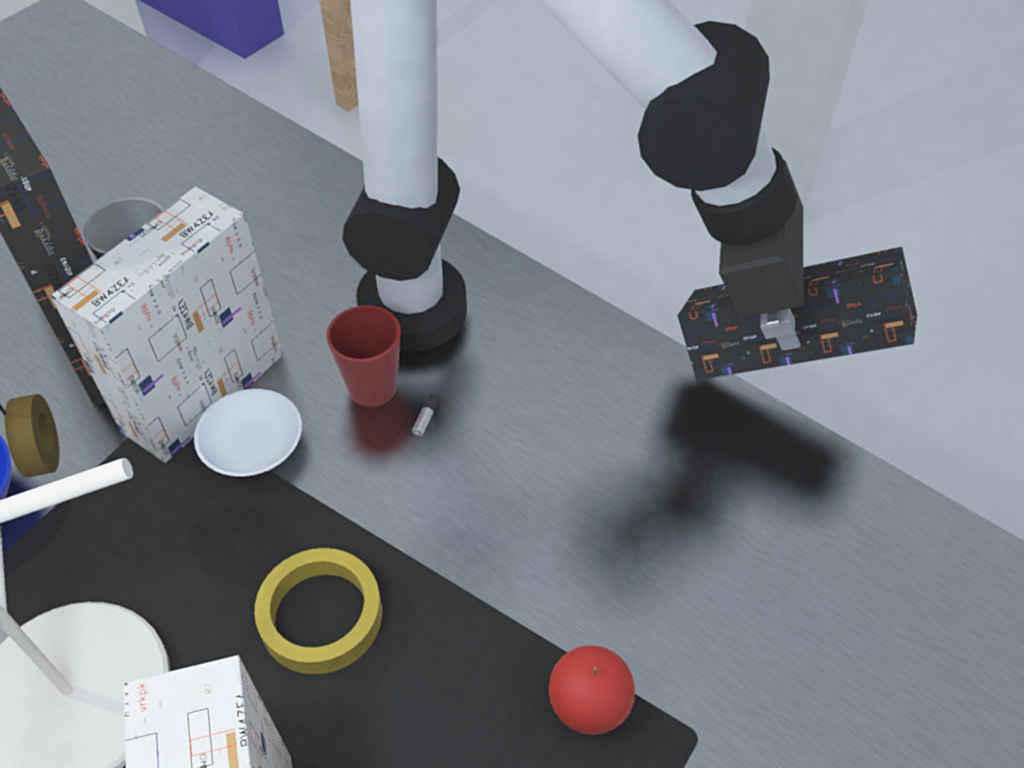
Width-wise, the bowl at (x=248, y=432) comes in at 96 mm.
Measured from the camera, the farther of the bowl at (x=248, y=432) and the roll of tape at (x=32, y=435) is the bowl.
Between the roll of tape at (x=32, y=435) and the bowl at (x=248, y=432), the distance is 222 mm.
